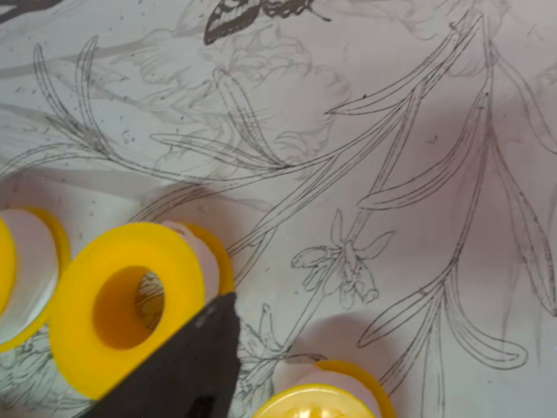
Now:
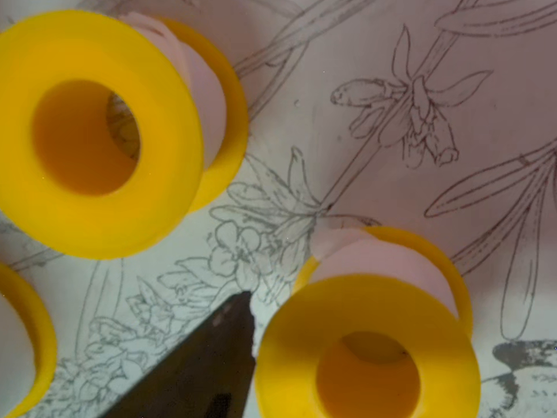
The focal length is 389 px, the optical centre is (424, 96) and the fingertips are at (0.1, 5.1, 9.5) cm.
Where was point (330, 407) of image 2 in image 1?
out of view
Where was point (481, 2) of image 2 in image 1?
[383, 188]
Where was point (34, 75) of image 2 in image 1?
[104, 267]
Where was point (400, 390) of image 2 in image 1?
out of view
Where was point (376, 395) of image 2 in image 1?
out of view
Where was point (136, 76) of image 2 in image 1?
[168, 259]
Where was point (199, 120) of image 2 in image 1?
[204, 284]
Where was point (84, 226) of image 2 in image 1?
[115, 373]
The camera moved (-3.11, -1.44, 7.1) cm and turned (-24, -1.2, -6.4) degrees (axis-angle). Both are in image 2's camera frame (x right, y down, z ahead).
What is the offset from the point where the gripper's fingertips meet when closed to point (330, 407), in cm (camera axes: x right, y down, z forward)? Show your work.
Match in image 1: out of view, so can't triangulate
Estimated depth ≈ 9.3 cm
Right of the camera ≈ -2.2 cm
Down from the camera ≈ 6.9 cm
From the fingertips = (right, down, depth) - fingertips = (-2.2, 6.9, 9.3) - (0.1, 5.1, 9.5) = (-2.3, 1.8, -0.2) cm
Would closing now pinch that exact spot? maybe
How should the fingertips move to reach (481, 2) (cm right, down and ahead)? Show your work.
Match in image 1: (383, 188)
Lens distortion: small
With the camera's turn undone = (383, 188) rotated by (24, 1.2, 6.4) degrees = (391, 18)
Parallax in x = 391 - 481 = -90 px
Pixels from centre = 391 - 424 = -33 px
Depth = (focal length × move right - pixels from centre × move ahead) / parallax = (389 × (-3.11) - (-33) × 7.1) / (-90) = (-1209.79 - (-234.3)) / (-90) = -975.49 / (-90) = 10.8 cm
Right of the camera ≈ 1.6 cm
Down from the camera ≈ -2.4 cm
From the fingertips = (right, down, depth) - fingertips = (1.6, -2.4, 10.8) - (0.1, 5.1, 9.5) = (1.5, -7.5, 1.3) cm
Would closing now pinch that exact spot? no
